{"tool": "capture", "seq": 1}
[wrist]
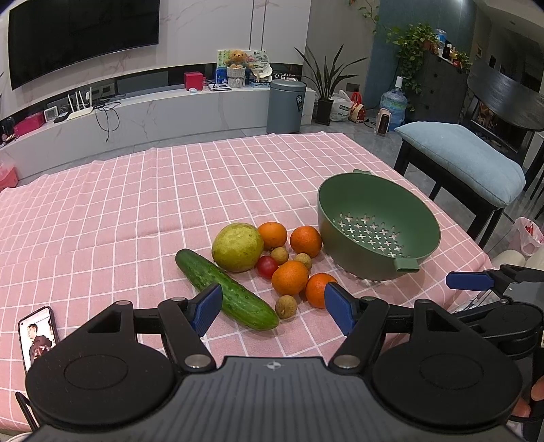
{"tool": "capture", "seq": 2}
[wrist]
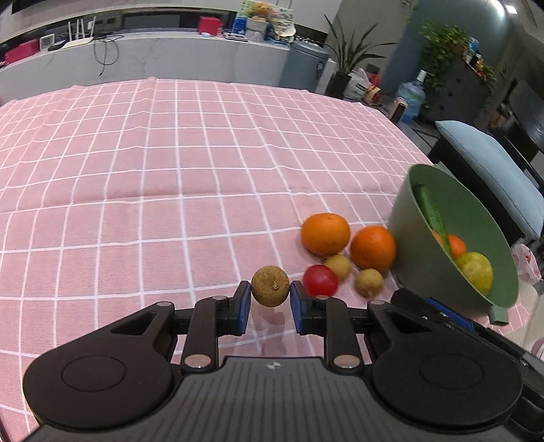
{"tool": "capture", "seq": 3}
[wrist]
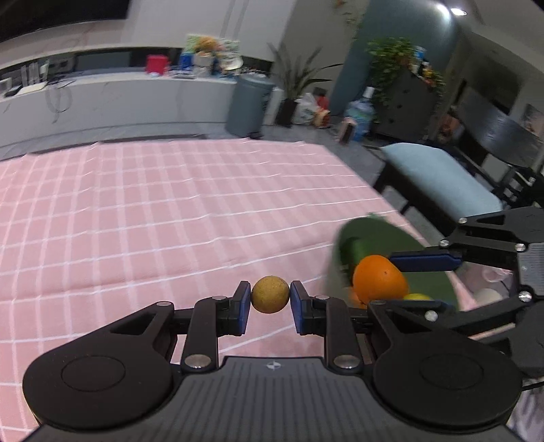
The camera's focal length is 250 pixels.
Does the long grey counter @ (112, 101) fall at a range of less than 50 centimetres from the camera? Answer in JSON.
{"value": false}
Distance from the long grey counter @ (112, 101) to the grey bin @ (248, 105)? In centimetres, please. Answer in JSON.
{"value_cm": 79.9}
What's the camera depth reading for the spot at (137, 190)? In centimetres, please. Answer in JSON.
{"value_cm": 33.3}
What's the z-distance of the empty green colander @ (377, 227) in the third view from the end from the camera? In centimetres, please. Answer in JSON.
{"value_cm": 38.9}
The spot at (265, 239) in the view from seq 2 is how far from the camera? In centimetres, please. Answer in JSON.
{"value_cm": 22.4}
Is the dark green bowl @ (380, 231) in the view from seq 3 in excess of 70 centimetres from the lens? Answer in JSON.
{"value": false}
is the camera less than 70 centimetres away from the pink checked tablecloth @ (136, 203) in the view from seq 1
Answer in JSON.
{"value": true}
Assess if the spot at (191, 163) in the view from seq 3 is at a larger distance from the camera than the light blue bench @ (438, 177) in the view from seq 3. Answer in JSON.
{"value": false}
